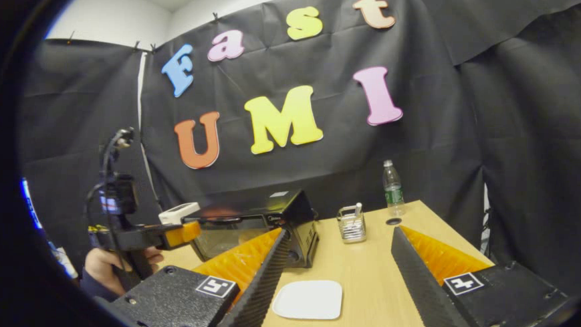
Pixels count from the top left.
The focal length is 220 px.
Along the viewing direction, how far away is point (384,212)? [cm]
=> 73.2
How far is point (229,277) from me, looking through this camera? [cm]
=> 9.4
Along the camera's optical axis, how much farther is point (345,45) than point (380,249)? [cm]
=> 38.3
How far is point (229,277) to point (380,249)? [cm]
=> 51.3
